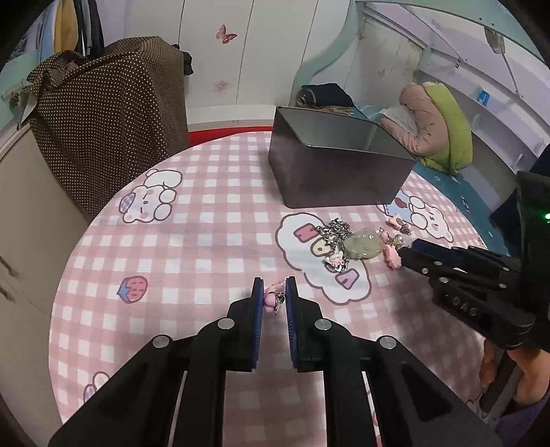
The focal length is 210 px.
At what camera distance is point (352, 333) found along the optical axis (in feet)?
0.445

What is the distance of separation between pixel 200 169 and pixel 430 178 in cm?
126.6

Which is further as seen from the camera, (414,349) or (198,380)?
(414,349)

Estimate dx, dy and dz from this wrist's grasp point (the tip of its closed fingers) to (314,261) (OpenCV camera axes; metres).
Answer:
(0.031, -0.009, 0.041)

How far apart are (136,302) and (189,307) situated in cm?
4.2

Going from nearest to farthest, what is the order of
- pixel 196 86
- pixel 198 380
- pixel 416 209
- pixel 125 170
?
pixel 198 380 < pixel 416 209 < pixel 125 170 < pixel 196 86

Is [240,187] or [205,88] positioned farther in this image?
[205,88]

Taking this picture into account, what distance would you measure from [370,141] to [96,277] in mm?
353

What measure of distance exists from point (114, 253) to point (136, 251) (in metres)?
0.022

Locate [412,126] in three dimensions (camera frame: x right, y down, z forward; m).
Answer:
(0.920, -0.702, 1.095)

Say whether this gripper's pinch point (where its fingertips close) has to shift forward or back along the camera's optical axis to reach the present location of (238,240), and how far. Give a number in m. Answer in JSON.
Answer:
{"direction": "forward", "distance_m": 0.043}

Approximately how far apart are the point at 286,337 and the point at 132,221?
0.545 ft

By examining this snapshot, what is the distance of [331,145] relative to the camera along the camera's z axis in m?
0.263

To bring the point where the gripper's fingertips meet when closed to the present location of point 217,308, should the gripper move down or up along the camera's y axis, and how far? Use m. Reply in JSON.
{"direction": "down", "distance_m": 0.019}

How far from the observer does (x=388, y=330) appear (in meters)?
0.138

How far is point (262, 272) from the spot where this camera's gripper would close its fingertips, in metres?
0.030

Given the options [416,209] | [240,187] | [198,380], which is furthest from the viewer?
[416,209]

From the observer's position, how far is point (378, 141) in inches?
9.70

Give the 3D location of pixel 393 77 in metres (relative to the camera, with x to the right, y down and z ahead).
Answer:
(1.019, -1.334, 1.290)

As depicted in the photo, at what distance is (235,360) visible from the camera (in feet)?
0.216

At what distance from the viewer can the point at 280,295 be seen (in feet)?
0.444

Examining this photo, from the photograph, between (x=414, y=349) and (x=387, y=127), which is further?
(x=387, y=127)

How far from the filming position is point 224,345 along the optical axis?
0.071 metres

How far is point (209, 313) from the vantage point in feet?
0.430

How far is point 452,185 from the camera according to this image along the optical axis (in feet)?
3.388

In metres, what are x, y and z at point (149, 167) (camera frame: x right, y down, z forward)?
(-0.411, -0.204, 0.581)

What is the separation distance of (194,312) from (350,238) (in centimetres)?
14.1
